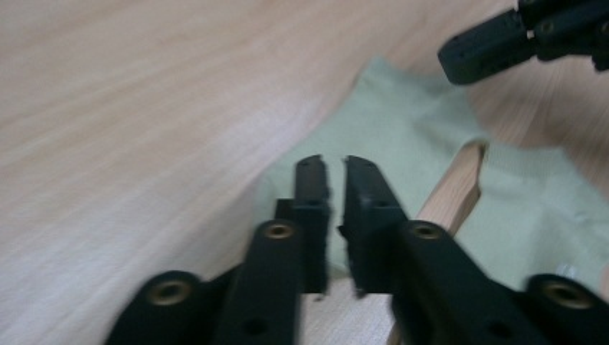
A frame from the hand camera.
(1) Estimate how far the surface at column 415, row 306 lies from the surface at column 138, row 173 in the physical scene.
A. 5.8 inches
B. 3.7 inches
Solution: A. 5.8 inches
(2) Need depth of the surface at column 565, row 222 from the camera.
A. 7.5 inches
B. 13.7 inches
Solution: A. 7.5 inches
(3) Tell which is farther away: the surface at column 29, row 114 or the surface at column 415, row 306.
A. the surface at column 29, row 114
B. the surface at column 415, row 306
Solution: A. the surface at column 29, row 114
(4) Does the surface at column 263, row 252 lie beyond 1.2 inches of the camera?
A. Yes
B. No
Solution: A. Yes
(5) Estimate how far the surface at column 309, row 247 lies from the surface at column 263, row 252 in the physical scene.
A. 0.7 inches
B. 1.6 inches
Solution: A. 0.7 inches
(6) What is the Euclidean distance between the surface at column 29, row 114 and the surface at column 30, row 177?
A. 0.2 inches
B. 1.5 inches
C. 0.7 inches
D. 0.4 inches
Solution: B. 1.5 inches
